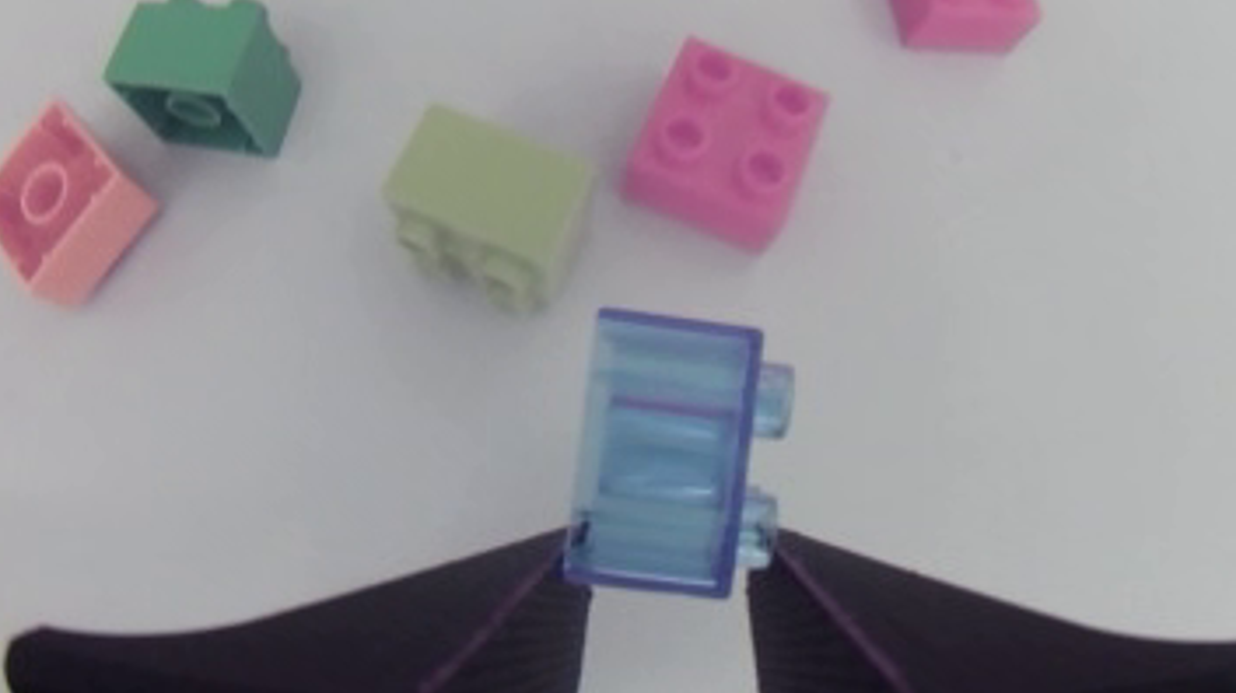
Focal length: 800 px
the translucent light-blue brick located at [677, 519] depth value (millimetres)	94
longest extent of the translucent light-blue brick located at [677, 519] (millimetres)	33
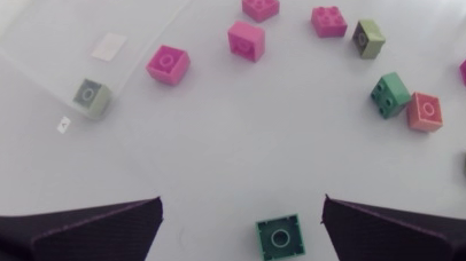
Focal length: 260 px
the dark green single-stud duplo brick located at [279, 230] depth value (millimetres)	178
